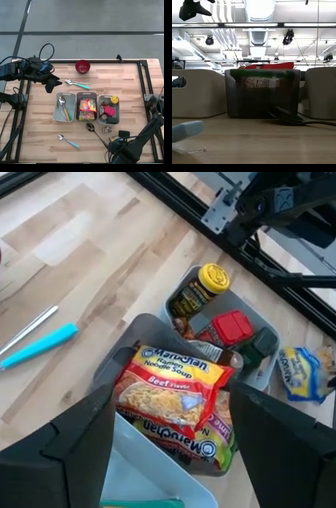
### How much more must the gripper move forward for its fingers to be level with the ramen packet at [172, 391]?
23.5 cm

